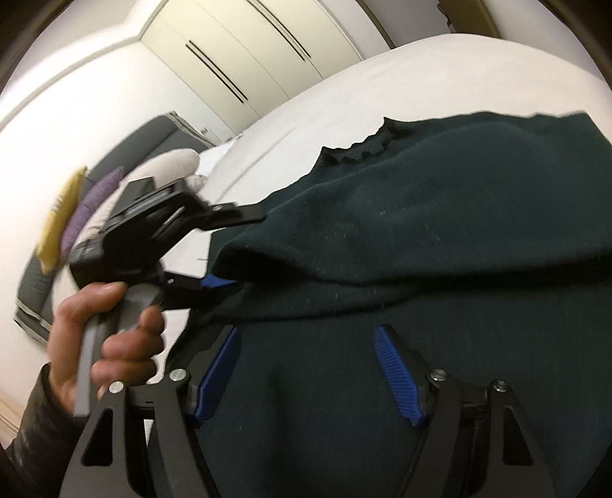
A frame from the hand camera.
From where this photo was taken, how far away is pixel (x=294, y=258) in mm? Digits only.
161
From where this photo was taken, how far away is pixel (x=458, y=179) in mm? Digits only.
118
From where this photo was taken, how far away is pixel (x=220, y=189) in mm? Digits only.
549
From where this photo was taken, how far away is pixel (x=371, y=128) in mm? Digits only.
256
From where this photo was taken, how far away is pixel (x=276, y=90) in mm? Digits only.
1638
